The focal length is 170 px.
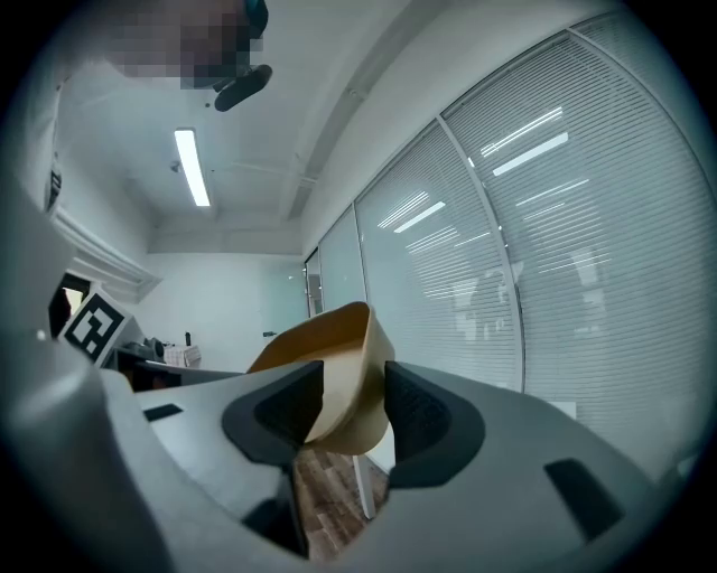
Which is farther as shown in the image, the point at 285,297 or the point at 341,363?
the point at 285,297

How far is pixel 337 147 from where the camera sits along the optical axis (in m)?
1.90

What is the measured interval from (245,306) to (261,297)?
312mm

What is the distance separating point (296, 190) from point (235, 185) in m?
1.02

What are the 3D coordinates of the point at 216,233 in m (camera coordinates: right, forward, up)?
(-2.670, 2.542, 0.923)

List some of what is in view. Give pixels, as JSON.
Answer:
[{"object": "ceiling light", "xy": [194, 168]}]

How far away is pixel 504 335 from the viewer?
628 mm

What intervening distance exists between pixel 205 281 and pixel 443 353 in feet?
11.44

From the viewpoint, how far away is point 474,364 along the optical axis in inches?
28.91

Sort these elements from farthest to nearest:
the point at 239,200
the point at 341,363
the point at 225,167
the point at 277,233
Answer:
the point at 277,233 > the point at 239,200 > the point at 225,167 > the point at 341,363

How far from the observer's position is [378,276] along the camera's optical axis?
1375 millimetres

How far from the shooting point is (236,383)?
60 millimetres

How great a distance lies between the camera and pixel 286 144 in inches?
69.88

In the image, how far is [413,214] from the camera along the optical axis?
105.6 cm

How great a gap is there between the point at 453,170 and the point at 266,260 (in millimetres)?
3112

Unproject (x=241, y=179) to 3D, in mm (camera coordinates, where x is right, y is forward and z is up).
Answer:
(-1853, 2088, 1618)

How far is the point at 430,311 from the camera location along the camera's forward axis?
977 mm

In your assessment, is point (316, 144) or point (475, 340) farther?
point (316, 144)
